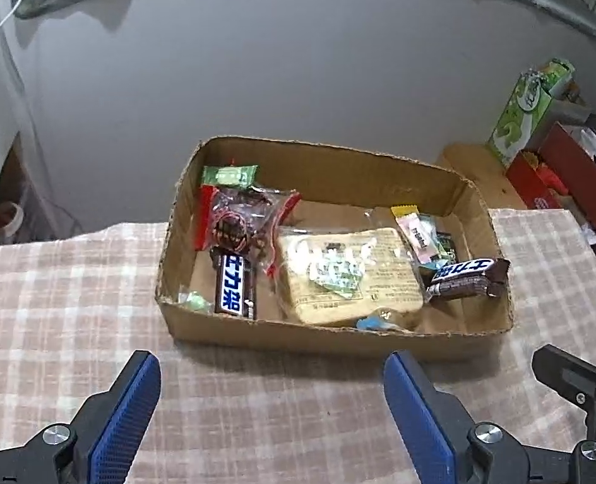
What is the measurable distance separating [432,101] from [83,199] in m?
0.827

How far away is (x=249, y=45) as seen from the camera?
61.8 cm

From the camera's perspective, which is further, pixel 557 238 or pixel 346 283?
pixel 557 238

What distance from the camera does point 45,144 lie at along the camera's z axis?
2.133ft

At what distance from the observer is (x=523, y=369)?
30.0cm

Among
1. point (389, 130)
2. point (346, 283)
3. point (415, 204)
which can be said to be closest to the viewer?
point (346, 283)

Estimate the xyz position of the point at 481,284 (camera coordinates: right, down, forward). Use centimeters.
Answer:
(14.1, 3.1, 27.5)

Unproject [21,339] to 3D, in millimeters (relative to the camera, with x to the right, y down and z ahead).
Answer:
(-224, 79, 251)

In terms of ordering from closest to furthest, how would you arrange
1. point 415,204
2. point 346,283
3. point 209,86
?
point 346,283
point 415,204
point 209,86

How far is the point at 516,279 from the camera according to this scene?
363 millimetres

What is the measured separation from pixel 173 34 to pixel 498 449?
68.3 centimetres

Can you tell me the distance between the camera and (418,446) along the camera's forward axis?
89mm

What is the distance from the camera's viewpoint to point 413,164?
349mm

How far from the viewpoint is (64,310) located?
10.83 inches

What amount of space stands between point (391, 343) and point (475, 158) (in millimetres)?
817

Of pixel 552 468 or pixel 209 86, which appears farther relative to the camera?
pixel 209 86

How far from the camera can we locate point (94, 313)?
27.8 cm

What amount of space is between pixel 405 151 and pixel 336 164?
2.048 feet

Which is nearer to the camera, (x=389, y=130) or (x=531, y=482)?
(x=531, y=482)

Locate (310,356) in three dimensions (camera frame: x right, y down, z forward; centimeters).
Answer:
(1.0, 8.7, 28.7)

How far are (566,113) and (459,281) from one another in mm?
787

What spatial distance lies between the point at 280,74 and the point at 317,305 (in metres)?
0.543

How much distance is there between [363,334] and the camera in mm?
237
